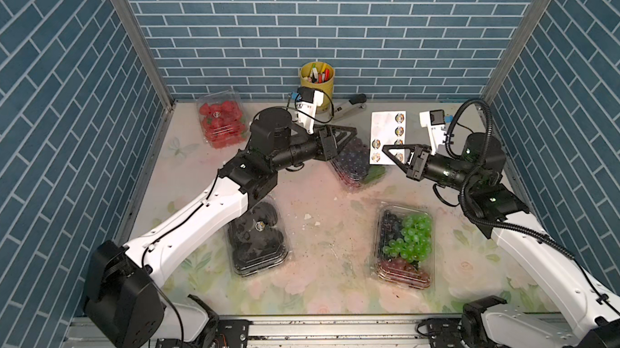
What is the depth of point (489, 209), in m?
0.565
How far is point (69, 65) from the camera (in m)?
0.771
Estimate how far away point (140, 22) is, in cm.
102.4
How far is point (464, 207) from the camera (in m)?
0.589
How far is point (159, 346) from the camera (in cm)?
73.8
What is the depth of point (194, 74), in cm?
118.3
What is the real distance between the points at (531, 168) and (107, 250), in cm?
111.3
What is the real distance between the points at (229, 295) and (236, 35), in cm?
75.0
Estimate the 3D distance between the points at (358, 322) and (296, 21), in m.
0.843
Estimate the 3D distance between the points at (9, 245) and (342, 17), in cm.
94.0
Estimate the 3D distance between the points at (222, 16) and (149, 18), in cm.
22.3
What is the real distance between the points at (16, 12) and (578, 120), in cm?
126.7
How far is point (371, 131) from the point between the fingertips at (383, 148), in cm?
4.6
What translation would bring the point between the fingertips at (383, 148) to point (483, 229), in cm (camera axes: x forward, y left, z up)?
-15.0, -14.4, -13.4
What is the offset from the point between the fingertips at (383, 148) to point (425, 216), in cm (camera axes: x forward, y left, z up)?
13.3, -13.6, -18.3
